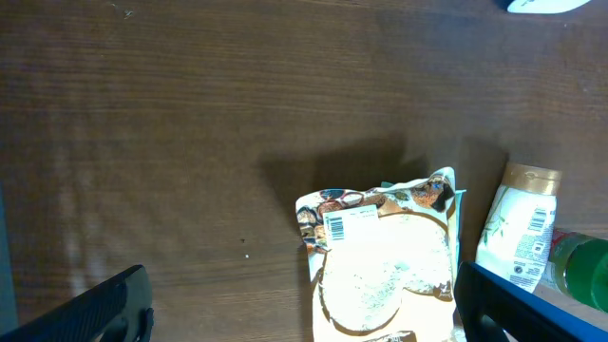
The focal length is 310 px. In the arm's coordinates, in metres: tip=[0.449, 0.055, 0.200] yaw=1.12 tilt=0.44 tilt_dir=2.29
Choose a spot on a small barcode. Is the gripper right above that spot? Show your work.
Small barcode: at (336, 226)
Where the gripper would land: (264, 194)
Offset right in the picture ≈ 0.062 m
Offset up in the picture ≈ -0.025 m
Picture right, in the arm's axes = (cos(yaw), sin(yaw)) = (cos(1.12), sin(1.12)) = (0.436, 0.900)
Picture up, in the arm's axes = (-sin(yaw), cos(yaw)) = (-0.900, 0.436)
Move = offset right × picture right + offset up × picture up = 0.062 × (0.436, 0.900) + (-0.025) × (-0.900, 0.436) = (0.050, 0.045) m
New position = tip + move = (0.449, 0.055) + (0.050, 0.045) = (0.499, 0.100) m
Distance to move = √(0.050² + 0.045²) = 0.067 m
Lined up (within 0.02 m)? 0.067 ≥ 0.02, so no
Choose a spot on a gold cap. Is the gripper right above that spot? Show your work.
Gold cap: at (533, 180)
Where the gripper would land: (264, 194)
Offset right in the picture ≈ 0.261 m
Offset up in the picture ≈ 0.018 m
Picture right, in the arm's axes = (cos(yaw), sin(yaw)) = (cos(1.12), sin(1.12)) = (0.436, 0.900)
Picture up, in the arm's axes = (-sin(yaw), cos(yaw)) = (-0.900, 0.436)
Move = offset right × picture right + offset up × picture up = 0.261 × (0.436, 0.900) + 0.018 × (-0.900, 0.436) = (0.098, 0.243) m
New position = tip + move = (0.449, 0.055) + (0.098, 0.243) = (0.547, 0.298) m
Distance to move = √(0.098² + 0.243²) = 0.262 m
Lined up (within 0.02 m)? 0.262 ≥ 0.02, so no
